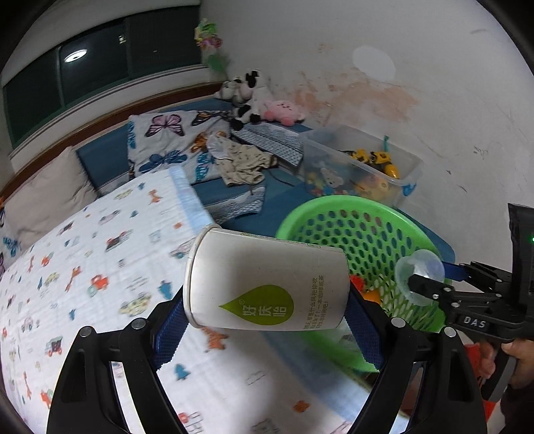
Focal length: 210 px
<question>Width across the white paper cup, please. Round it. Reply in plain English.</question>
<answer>Side to side, the width of the white paper cup is about 0.05 metres.</answer>
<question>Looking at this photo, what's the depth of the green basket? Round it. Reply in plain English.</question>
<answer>The green basket lies at roughly 0.32 metres from the camera.</answer>
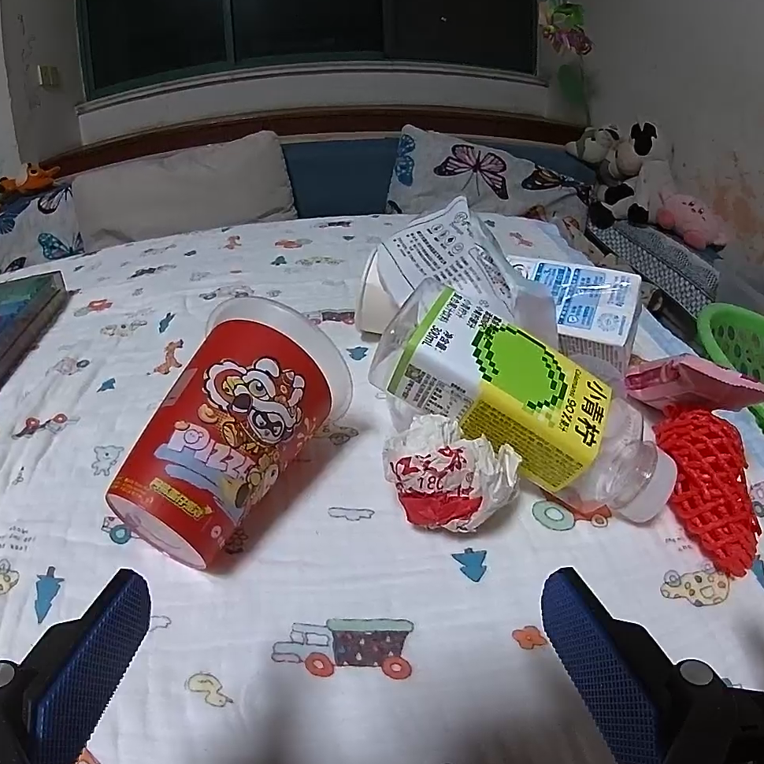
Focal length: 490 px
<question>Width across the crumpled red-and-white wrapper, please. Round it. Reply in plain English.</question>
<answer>Side to side, the width of the crumpled red-and-white wrapper is about 0.06 metres.</answer>
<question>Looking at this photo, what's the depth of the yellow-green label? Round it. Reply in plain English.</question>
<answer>The yellow-green label lies at roughly 0.20 metres from the camera.</answer>
